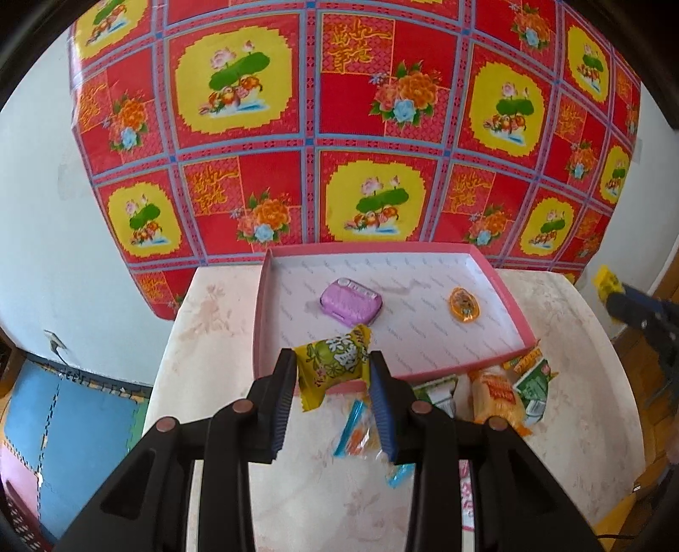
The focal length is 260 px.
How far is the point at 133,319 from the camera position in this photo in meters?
0.401

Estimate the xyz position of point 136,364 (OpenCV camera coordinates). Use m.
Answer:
(-0.511, 0.198, 0.533)

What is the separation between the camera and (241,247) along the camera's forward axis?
0.308 metres

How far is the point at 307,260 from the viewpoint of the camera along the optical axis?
313 millimetres

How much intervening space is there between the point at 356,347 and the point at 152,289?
364 mm

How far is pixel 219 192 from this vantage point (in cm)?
24.9

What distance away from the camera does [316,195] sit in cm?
26.6

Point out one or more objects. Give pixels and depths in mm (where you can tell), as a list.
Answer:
- shallow pink box (262, 323): 242 mm
- small orange sweet (465, 306): 256 mm
- blue-edged clear packet (357, 433)
- purple tin (350, 302): 256 mm
- tabletop (208, 340): 237 mm
- yellow-green candy (333, 365): 111 mm

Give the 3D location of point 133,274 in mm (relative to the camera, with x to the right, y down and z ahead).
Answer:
(-303, -24, 318)

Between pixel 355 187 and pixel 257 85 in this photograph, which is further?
pixel 355 187

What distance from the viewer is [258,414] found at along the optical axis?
0.244 ft

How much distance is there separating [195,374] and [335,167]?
0.243 metres

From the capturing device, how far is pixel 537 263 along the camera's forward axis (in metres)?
0.343

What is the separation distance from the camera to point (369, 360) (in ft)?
0.366

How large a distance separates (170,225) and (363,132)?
246mm

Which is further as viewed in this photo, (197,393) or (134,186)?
(134,186)

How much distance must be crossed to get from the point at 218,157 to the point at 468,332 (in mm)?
322
